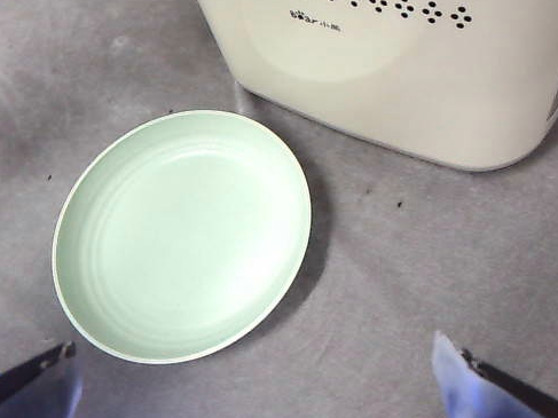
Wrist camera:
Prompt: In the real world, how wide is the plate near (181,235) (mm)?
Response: The plate near (181,235): about 197 millimetres.

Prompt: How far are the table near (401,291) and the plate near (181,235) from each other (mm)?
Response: Just about 165 millimetres.

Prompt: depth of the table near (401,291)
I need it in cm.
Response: It's about 34.2 centimetres away.

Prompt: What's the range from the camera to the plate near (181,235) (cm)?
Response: Somewhere near 39.0 centimetres.

